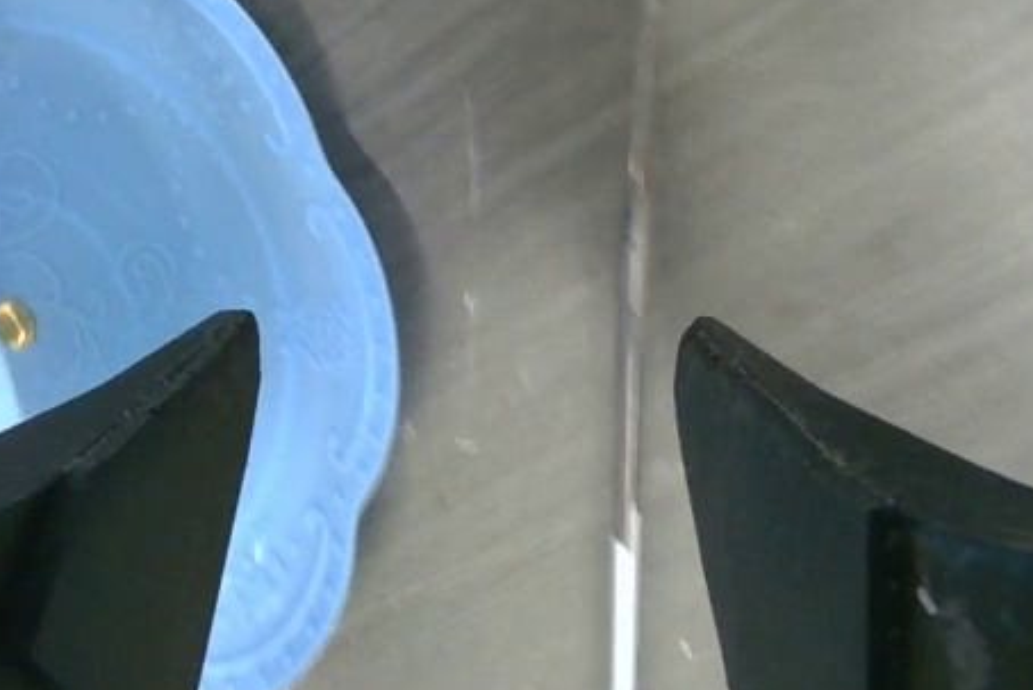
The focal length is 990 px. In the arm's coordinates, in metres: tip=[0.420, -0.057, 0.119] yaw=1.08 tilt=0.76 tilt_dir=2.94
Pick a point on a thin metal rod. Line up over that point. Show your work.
Thin metal rod: pixel (635, 345)
Where the gripper would land: (576, 228)
Error right in the picture: about 0.016 m
Error up in the picture: about -0.030 m
Picture right, in the arm's axes = (cos(yaw), sin(yaw)) = (cos(1.08), sin(1.08)) = (0.471, 0.882)
Picture up, in the arm's axes = (-sin(yaw), cos(yaw)) = (-0.882, 0.471)
Move = error right * picture right + error up * picture up = 0.016 * (0.471, 0.882) + (-0.030) * (-0.882, 0.471) = (0.034, 0.000) m
Target = tip + move = (0.420, -0.057) + (0.034, 0.000) = (0.454, -0.057) m
Length of the move = sqrt(0.034^2 + 0.000^2) = 0.034 m
Lined up to begin with (within 0.02 m)? 0.034 >= 0.02, so no
